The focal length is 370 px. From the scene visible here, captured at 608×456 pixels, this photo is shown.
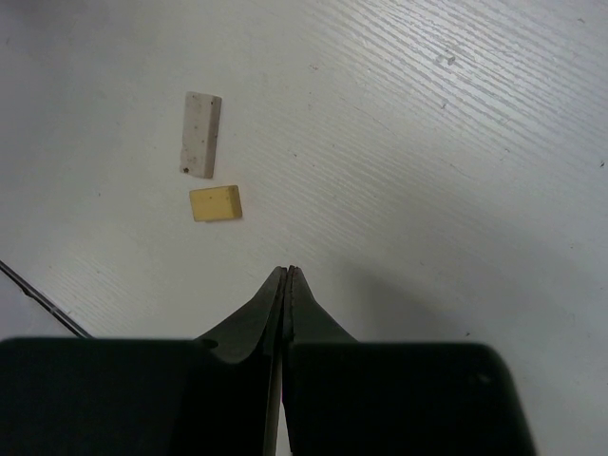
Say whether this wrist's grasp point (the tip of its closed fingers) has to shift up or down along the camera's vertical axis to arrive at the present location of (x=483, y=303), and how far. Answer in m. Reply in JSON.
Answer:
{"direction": "down", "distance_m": 0.024}

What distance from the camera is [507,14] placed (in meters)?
0.180

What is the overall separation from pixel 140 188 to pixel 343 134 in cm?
16.4

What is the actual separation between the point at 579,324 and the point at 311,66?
0.686 feet

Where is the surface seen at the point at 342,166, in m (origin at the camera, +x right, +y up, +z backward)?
(0.023, 0.041, -0.226)

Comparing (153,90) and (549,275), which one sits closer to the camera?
(549,275)

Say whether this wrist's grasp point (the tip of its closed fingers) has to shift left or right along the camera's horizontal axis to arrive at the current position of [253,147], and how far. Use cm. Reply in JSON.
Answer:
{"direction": "left", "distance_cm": 2.7}

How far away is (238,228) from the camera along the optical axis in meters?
0.262

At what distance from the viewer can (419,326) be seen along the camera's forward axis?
232 millimetres

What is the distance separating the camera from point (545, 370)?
212mm

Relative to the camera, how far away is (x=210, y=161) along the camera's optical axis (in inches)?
9.92

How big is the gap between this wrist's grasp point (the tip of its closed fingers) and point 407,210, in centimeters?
10.1

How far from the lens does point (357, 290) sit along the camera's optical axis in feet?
0.791

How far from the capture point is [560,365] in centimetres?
20.8

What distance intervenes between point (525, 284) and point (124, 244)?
289 millimetres

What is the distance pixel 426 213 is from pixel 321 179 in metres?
0.066

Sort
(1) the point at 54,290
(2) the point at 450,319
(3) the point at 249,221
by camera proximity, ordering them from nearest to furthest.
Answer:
(2) the point at 450,319
(3) the point at 249,221
(1) the point at 54,290

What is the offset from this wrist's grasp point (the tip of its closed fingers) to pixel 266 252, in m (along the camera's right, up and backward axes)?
(-0.020, 0.004, -0.109)

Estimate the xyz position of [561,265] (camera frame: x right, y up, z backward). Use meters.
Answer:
(0.138, -0.017, -0.197)

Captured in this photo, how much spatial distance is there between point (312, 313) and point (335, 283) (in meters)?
0.150

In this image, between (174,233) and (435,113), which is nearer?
(435,113)

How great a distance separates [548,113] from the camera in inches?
7.24

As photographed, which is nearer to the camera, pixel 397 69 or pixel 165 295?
pixel 397 69

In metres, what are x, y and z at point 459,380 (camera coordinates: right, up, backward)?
(0.013, -0.013, -0.032)

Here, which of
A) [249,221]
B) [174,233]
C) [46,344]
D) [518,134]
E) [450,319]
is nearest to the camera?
[46,344]

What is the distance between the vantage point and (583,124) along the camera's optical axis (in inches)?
7.08

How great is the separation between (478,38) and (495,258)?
4.59 inches
